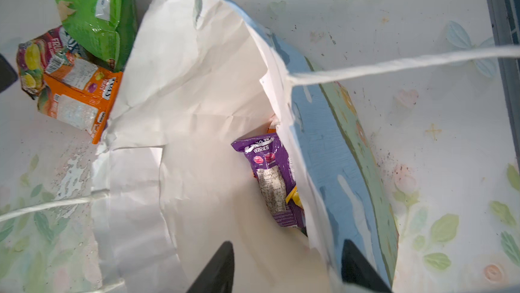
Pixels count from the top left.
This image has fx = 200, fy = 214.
### Work out how far left or right the purple packet is from the claw. [millimeters]
26 millimetres left

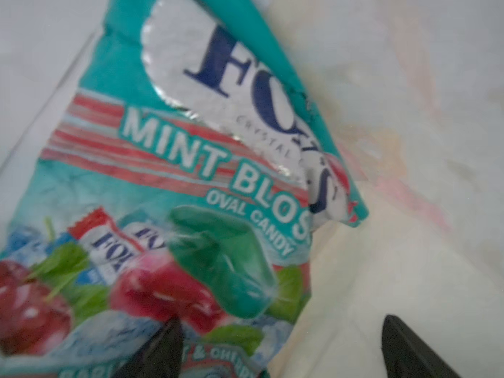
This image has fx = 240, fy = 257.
### Work out how far left or right the teal mint candy packet is from the claw. [millimeters]
35 millimetres left

